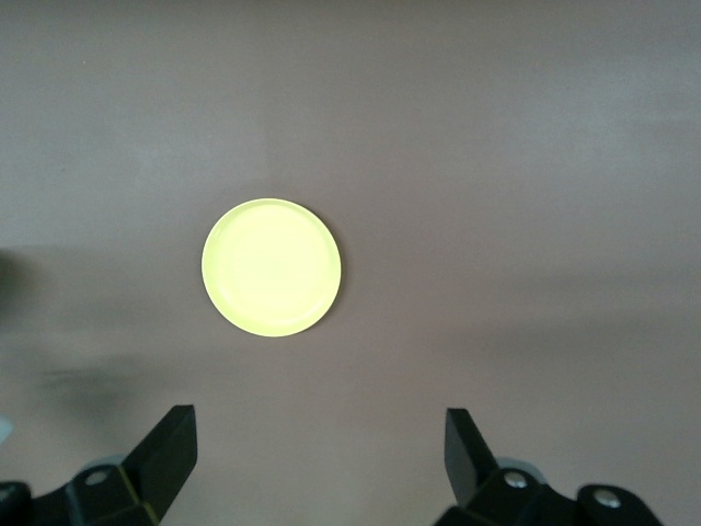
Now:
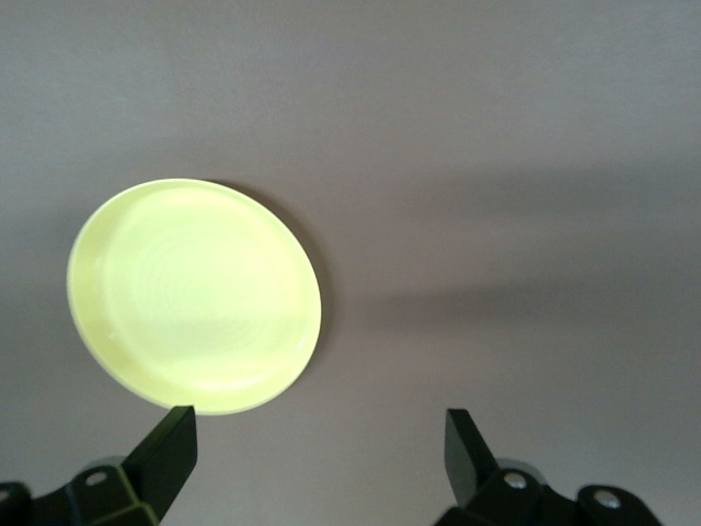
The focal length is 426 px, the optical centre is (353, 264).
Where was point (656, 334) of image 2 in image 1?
[531, 288]
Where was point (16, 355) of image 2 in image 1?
[160, 303]
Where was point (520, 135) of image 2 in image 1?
[445, 178]
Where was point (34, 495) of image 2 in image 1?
on the gripper
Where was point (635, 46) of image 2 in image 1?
[498, 135]
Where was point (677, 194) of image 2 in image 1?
[530, 208]
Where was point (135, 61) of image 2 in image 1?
[250, 141]
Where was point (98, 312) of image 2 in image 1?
[215, 274]
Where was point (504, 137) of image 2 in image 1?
[437, 179]
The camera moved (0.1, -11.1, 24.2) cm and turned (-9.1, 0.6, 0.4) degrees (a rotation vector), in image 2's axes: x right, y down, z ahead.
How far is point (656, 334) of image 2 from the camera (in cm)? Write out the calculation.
Match in image 1: (531, 288)
Lens distortion: small
With the camera's turn undone = (531, 288) rotated by (9.1, -0.6, -0.4) degrees = (526, 219)
Shift in x = 526 - 656 = -130 px
Pixels from centre = 526 - 353 = 173 px
Depth = (focal length × move right - pixels from centre × move ahead) / shift = (426 × 0.1 - 173 × 24.2) / (-130) = (42.6 - 4186.6) / (-130) = -4144 / (-130) = 31.9 cm
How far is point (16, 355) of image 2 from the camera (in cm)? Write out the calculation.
Match in image 1: (160, 303)
Lens distortion: small
With the camera's turn undone = (160, 303) rotated by (9.1, -0.6, -0.4) degrees = (155, 237)
Shift in x = 155 - 16 = 139 px
Pixels from centre = 155 - 353 = -198 px
Depth = (focal length × move right - pixels from centre × move ahead) / shift = (426 × 0.1 - (-198) × 24.2) / 139 = (42.6 - (-4791.6)) / 139 = 4834.2 / 139 = 34.8 cm
